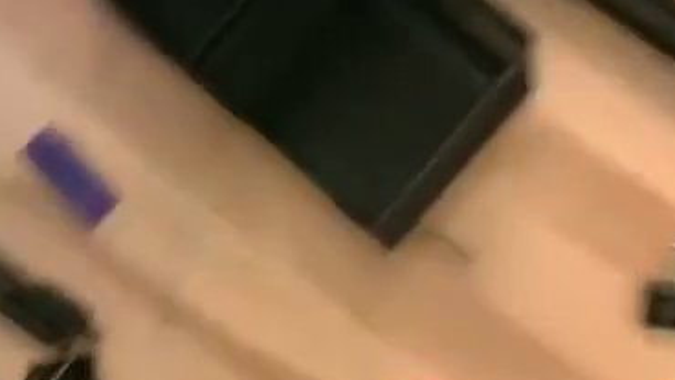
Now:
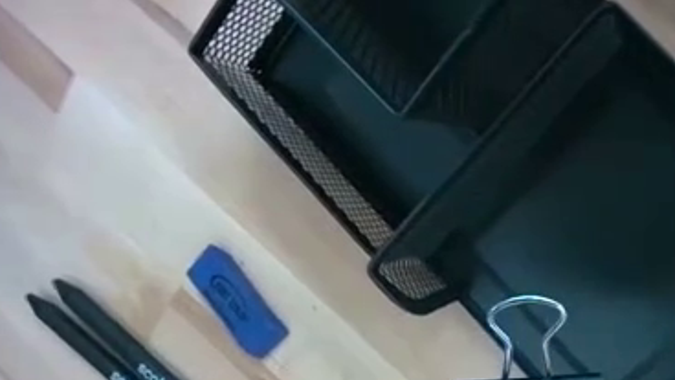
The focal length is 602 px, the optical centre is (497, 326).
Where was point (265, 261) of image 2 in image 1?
[100, 139]
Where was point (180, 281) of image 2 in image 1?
[12, 169]
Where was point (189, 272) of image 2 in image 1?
[25, 152]
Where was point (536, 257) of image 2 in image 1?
[330, 107]
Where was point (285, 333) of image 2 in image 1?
[116, 200]
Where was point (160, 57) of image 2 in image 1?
out of view
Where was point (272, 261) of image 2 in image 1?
[107, 138]
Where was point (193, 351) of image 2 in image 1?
[23, 230]
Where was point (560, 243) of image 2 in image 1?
[347, 95]
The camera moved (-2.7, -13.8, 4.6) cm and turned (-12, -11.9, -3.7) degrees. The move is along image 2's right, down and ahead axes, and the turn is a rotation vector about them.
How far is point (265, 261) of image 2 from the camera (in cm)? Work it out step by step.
Match in image 1: (100, 139)
Lens distortion: small
With the camera's turn undone = (100, 139) rotated by (12, 11.9, 3.7) degrees = (250, -4)
Disparity in y = -4 - 261 = -265 px
Pixels from centre = -4 - 326 = -330 px
Depth = (focal length * move down - pixels from centre * move ahead) / disparity = (602 * (-13.8) - (-330) * 4.6) / (-265) = (-8307.6 - (-1518)) / (-265) = -6789.6 / (-265) = 25.6 cm
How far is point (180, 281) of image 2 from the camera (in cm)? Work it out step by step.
Match in image 1: (12, 169)
Lens distortion: too large to triangulate
Depth ≈ 27.0 cm
